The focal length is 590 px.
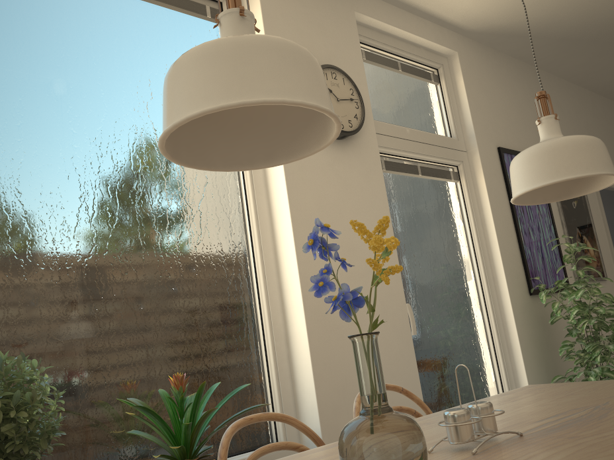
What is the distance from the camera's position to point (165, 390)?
2.17 m

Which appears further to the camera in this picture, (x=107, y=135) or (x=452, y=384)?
(x=452, y=384)

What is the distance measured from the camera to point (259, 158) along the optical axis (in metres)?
0.85

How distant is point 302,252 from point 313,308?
0.25m

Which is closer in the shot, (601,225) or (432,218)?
(432,218)

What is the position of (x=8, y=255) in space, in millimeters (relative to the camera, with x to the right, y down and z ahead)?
(-979, 84, 1930)

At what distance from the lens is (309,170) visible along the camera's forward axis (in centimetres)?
270

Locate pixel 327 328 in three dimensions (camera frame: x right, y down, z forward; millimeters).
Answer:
(87, 426, 2525)

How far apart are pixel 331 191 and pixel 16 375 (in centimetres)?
159

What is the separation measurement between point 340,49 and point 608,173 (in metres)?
2.09

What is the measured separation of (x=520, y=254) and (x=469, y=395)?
1.03 metres

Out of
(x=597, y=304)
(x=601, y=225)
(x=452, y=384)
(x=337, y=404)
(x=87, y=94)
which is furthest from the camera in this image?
(x=601, y=225)

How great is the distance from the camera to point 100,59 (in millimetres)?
2333

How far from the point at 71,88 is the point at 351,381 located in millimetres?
1642

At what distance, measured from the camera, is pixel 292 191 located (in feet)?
8.51

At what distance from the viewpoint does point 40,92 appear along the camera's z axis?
2.14m

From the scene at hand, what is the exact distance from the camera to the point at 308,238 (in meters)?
0.89

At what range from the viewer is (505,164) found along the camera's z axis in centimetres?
390

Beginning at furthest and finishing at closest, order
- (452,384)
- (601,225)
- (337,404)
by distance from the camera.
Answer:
(601,225) → (452,384) → (337,404)

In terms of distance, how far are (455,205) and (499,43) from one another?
138 cm

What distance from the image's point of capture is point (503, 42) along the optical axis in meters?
4.18

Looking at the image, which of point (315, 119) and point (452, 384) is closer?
point (315, 119)

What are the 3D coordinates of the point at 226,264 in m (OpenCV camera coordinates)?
(-0.34, 0.14, 2.48)
